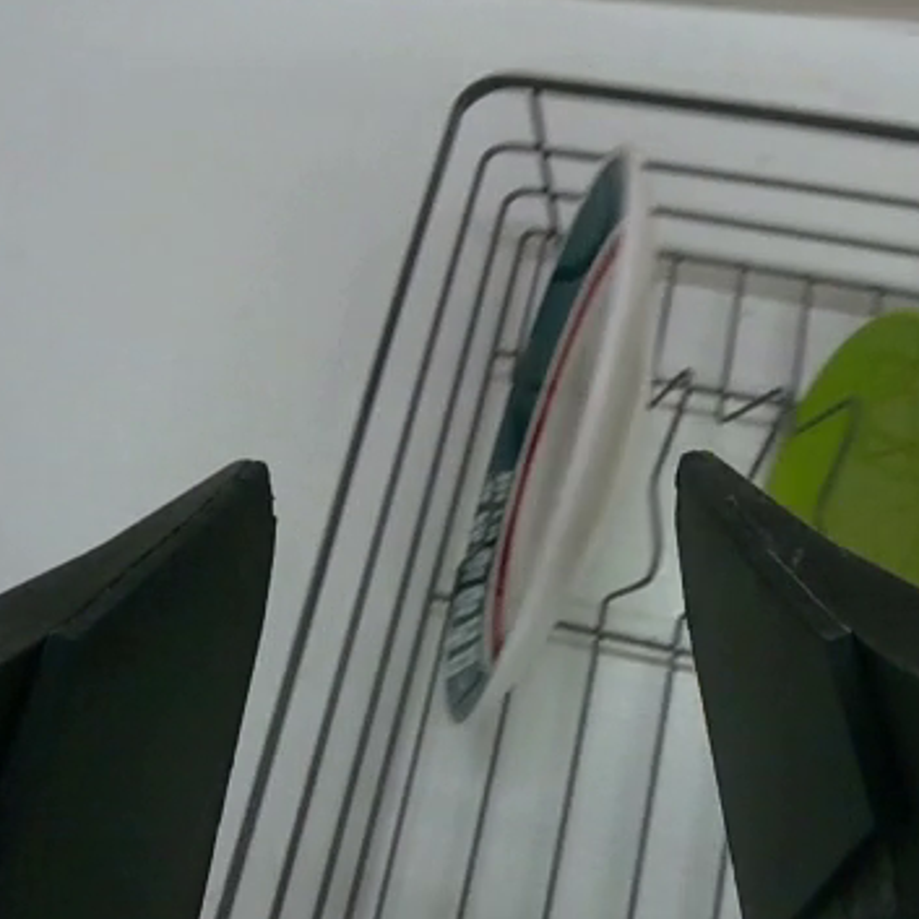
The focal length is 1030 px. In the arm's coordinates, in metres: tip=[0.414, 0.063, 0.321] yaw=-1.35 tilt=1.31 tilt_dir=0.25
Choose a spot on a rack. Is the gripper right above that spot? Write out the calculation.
Rack: at (415, 652)
Spot straight below the gripper: (542, 630)
Offset right in the image ≈ -0.065 m
Offset up in the image ≈ 0.019 m (measured parallel to the ground, though from here the point appears below the landing spot)
Image right, in the arm's axes = (cos(yaw), sin(yaw)) = (cos(-1.35), sin(-1.35)) = (0.219, -0.976)
Image up, in the arm's axes = (-sin(yaw), cos(yaw)) = (0.976, 0.219)
Move = offset right × image right + offset up × image up = -0.065 × (0.219, -0.976) + 0.019 × (0.976, 0.219) = (0.004, 0.068) m
Target = tip + move = (0.414, 0.063) + (0.004, 0.068) = (0.418, 0.131) m
Length of the move = √(0.004² + 0.068²) = 0.068 m
Lined up (within 0.02 m)? 0.068 ≥ 0.02, so no
